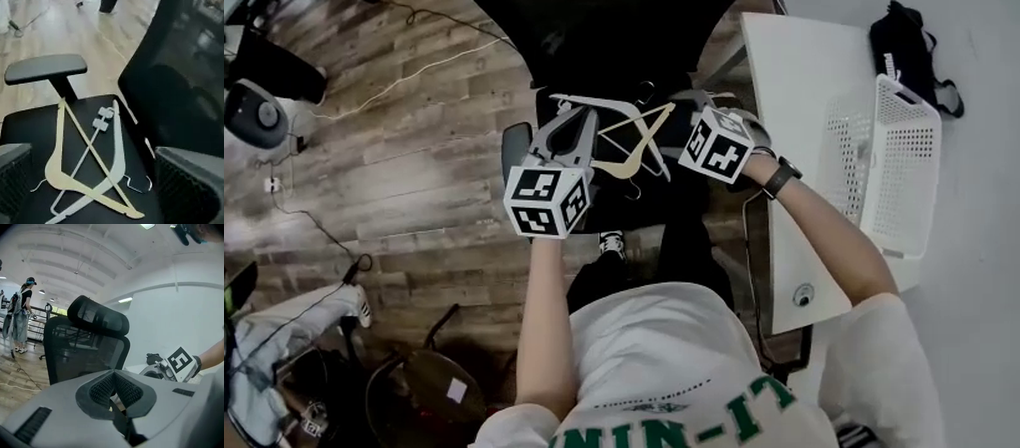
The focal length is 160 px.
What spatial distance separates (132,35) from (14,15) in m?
1.518

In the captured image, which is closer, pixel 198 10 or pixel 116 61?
pixel 198 10

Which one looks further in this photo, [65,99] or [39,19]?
[39,19]

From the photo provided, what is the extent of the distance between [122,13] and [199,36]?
1974mm

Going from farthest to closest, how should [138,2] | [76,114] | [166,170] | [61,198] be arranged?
[138,2] > [76,114] > [61,198] > [166,170]

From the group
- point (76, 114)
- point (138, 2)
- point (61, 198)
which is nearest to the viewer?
point (61, 198)

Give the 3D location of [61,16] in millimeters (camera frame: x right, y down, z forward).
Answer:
(-609, -1148, 1683)

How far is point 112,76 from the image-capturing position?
133.1cm

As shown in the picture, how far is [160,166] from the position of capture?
96 mm

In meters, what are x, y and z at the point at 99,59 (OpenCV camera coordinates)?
(-0.112, -0.471, 1.411)

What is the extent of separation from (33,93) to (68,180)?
868 mm

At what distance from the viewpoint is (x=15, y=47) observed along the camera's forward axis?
1324 millimetres

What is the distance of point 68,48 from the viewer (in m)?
1.422

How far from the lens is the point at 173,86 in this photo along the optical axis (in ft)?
1.218

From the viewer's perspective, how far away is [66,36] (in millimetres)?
1509

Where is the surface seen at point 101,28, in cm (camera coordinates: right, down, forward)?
(-10.8, -93.7, 166.6)

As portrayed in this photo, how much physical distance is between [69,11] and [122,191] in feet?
6.763

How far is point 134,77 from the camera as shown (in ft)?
1.538

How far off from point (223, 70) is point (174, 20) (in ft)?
0.519

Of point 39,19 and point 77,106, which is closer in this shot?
point 77,106

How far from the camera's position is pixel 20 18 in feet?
5.109

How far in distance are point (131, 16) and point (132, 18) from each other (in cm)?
6.4

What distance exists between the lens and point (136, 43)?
1603 millimetres
